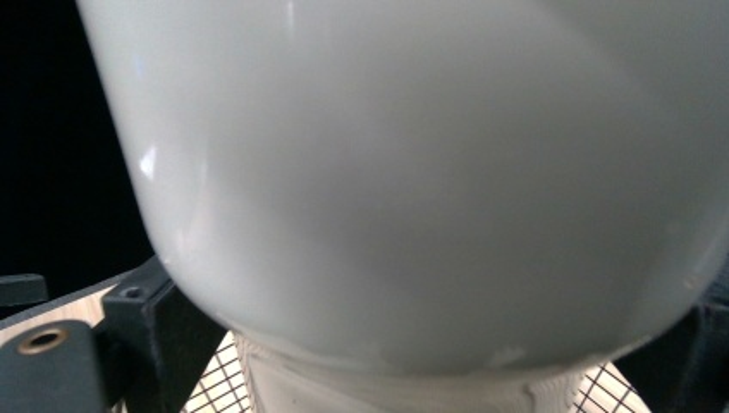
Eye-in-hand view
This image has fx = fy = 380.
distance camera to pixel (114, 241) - 444 mm
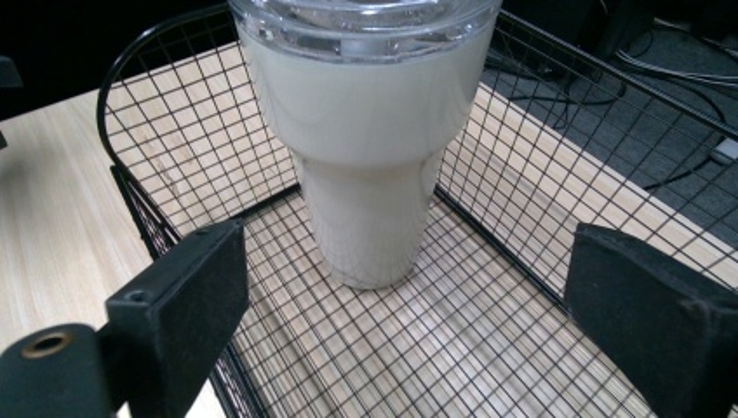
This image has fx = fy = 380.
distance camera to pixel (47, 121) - 389 mm
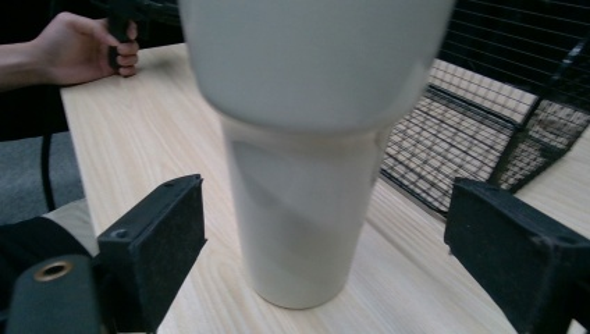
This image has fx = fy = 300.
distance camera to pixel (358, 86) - 93 mm
